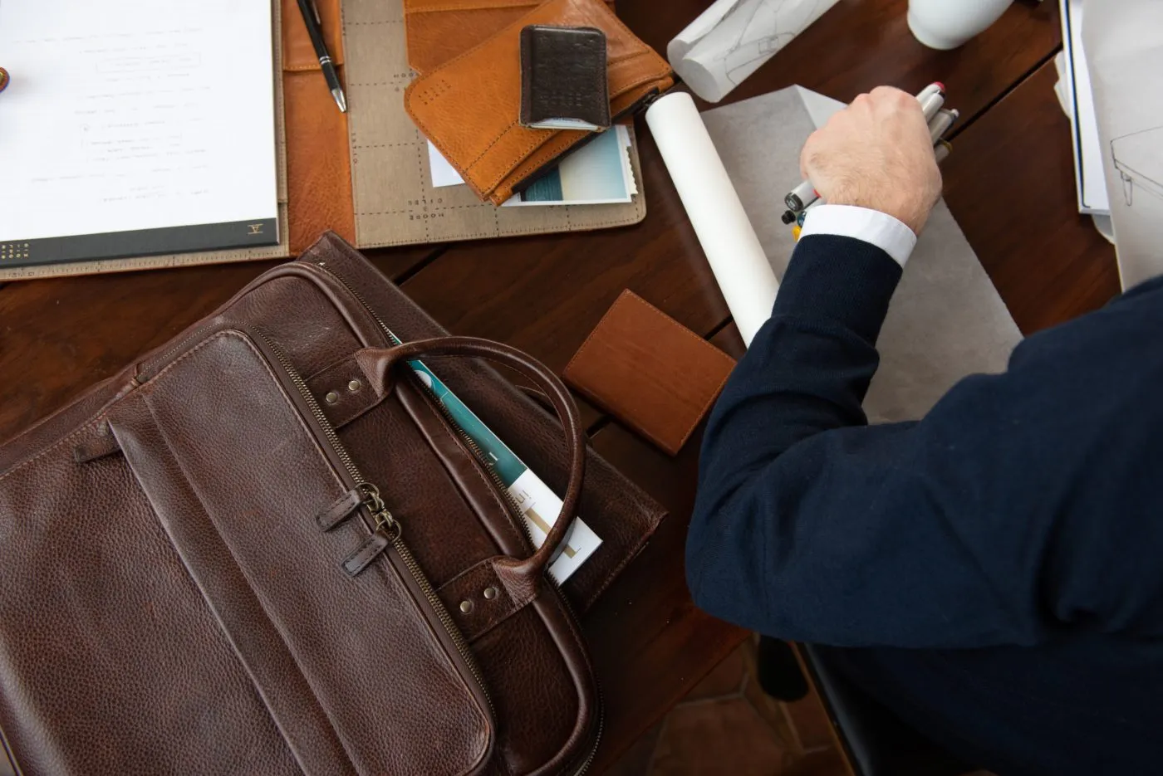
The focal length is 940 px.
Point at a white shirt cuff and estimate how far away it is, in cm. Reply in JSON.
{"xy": [862, 228], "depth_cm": 62.9}
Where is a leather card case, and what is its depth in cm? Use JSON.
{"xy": [649, 372], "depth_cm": 70.8}
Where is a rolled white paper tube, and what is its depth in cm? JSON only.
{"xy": [714, 211], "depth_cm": 72.9}
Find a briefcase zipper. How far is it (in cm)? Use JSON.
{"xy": [384, 519], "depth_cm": 58.8}
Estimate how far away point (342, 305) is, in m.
0.65
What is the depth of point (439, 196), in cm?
74.9
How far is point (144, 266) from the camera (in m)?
0.72
